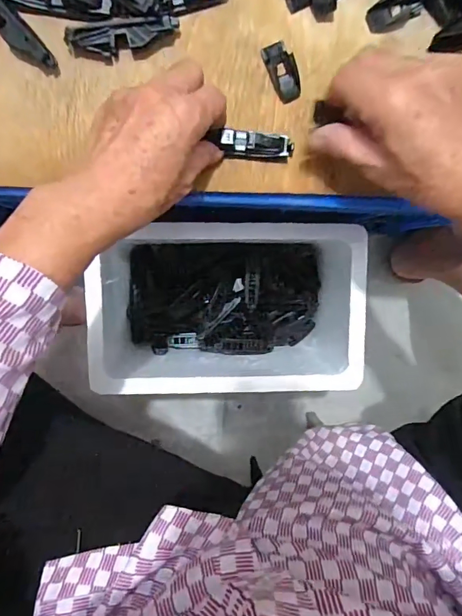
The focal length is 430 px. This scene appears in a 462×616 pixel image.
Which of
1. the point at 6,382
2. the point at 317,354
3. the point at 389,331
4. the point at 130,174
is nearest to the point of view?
the point at 6,382

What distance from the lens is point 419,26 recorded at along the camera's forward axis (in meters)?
0.335

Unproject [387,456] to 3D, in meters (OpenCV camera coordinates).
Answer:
(0.137, 0.130, 0.375)

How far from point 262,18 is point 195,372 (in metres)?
0.356

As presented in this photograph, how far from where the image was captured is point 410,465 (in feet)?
1.173

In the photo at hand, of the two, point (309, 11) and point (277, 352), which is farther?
point (277, 352)

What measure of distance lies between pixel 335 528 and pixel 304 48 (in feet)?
1.189

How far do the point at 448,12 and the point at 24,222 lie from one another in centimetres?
34.0

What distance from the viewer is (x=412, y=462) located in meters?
0.359

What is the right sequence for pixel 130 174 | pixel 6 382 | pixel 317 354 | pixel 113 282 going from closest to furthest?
pixel 6 382 → pixel 130 174 → pixel 113 282 → pixel 317 354

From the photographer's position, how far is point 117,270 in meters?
0.525

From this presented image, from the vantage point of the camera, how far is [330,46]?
332 mm

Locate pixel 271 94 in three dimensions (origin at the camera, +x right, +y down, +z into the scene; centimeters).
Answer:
(3.2, -16.8, 33.5)

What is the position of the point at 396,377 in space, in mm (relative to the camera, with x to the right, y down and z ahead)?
(264, 111, 681)

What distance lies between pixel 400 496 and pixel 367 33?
0.370m

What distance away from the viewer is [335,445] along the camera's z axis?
41.0cm

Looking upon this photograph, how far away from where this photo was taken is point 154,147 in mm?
256

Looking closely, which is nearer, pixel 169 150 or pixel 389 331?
pixel 169 150

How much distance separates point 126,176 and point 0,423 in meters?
0.154

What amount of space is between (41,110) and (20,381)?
0.708 feet

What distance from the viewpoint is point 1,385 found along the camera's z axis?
0.728 ft

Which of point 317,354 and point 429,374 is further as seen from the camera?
point 429,374

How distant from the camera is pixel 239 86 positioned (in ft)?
1.091
